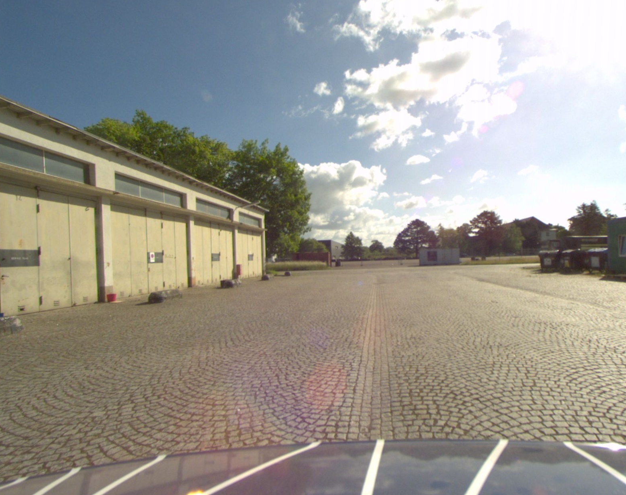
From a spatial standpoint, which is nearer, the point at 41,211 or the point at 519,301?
the point at 519,301

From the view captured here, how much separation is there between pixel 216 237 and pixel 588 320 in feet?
66.4

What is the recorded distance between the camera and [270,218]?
34.2 m

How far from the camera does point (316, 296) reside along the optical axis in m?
15.4

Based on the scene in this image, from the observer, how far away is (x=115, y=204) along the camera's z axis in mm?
15349

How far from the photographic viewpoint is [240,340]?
7.61m

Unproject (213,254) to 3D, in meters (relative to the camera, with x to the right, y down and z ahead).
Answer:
(-5.49, 0.43, 22.93)

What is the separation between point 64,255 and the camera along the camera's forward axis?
513 inches

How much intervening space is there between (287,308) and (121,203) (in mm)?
8103

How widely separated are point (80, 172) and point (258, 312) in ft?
27.0

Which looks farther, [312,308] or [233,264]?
[233,264]

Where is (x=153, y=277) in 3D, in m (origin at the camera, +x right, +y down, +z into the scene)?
(-6.57, 1.32, 17.36)

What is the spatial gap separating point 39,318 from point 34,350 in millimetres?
5015

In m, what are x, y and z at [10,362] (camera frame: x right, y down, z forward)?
(-4.73, 1.87, 6.89)

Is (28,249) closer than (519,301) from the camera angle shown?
No

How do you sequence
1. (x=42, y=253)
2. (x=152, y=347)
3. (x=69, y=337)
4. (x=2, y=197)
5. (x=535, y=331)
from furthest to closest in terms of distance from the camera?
1. (x=42, y=253)
2. (x=2, y=197)
3. (x=69, y=337)
4. (x=152, y=347)
5. (x=535, y=331)

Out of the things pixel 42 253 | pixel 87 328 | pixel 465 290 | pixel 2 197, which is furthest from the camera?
pixel 465 290

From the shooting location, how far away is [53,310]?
41.2 ft

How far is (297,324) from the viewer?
30.2 ft

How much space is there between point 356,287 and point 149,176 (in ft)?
34.7

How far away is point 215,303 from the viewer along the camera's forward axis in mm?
14018

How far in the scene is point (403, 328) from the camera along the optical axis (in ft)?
25.1

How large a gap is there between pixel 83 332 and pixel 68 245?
5109 mm
